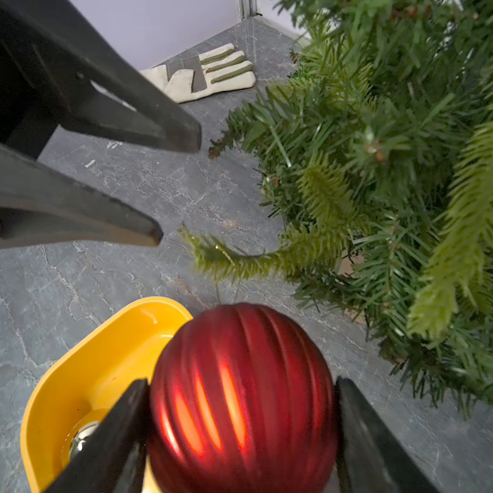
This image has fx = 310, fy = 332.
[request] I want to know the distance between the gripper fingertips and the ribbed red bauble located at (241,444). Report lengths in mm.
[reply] 26 millimeters
